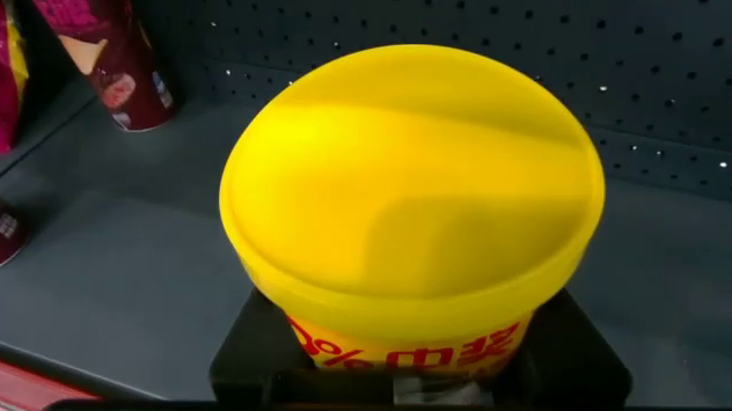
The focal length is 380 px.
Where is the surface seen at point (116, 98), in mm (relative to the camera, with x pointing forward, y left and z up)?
(359, 232, 100)

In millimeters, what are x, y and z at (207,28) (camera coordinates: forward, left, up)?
(380, 155, 175)

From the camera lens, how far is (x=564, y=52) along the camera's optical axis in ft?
0.980

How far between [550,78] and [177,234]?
0.333m

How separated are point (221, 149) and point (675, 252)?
0.419 m

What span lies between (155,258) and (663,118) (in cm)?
42.3

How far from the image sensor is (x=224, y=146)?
1.275 feet

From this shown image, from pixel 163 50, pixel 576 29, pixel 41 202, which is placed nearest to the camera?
pixel 576 29

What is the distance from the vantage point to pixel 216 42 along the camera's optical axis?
38.7 centimetres

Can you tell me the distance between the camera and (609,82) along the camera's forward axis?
0.305 m

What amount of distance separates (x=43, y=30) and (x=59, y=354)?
1.138 ft

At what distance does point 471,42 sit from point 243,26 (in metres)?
0.214

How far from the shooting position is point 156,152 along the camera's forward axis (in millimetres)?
378

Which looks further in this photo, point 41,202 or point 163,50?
point 163,50

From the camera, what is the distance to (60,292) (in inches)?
11.07

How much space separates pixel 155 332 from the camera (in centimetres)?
26.4

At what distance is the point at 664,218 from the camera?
13.44 inches

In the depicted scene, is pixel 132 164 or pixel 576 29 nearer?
pixel 576 29

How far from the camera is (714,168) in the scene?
0.332 m

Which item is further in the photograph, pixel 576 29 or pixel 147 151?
pixel 147 151

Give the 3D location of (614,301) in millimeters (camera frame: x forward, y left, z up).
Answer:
(289, -189, -73)

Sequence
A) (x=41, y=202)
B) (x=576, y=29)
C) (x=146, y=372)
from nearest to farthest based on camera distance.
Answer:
(x=146, y=372) → (x=576, y=29) → (x=41, y=202)

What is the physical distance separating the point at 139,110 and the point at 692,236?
0.518 m
